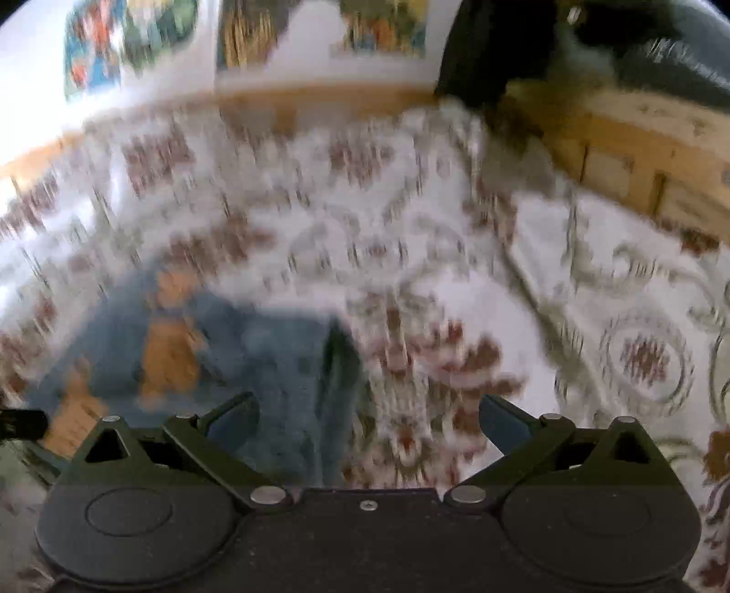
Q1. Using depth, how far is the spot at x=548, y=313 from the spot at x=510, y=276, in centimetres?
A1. 6.6

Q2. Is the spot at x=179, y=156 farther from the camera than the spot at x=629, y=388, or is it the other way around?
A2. spot at x=179, y=156

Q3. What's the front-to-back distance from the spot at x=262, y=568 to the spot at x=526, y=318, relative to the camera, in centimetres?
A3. 23.2

